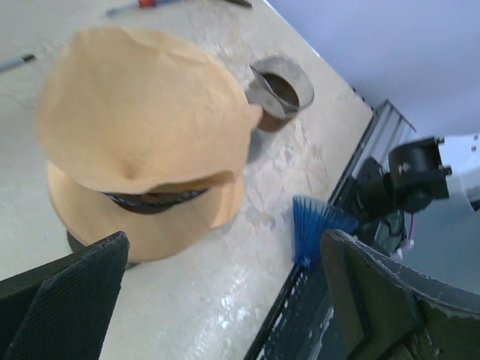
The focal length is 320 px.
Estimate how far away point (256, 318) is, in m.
0.38
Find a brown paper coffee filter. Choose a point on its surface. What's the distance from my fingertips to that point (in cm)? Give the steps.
Where the fingertips would meet: at (229, 235), depth ≈ 14.8 cm
Brown paper coffee filter: at (148, 118), depth ≈ 21.0 cm
Ahead = object depth - fingertip depth = 21.0 - 14.8 = 6.2 cm
Right of the fingertips ≈ -5.7 cm
Down from the fingertips ≈ -6.6 cm
Distance = √(ahead² + right² + down²) = √(6.2² + (-5.7)² + (-6.6)²) = 10.7 cm
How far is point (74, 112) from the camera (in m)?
0.16
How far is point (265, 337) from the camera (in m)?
0.37
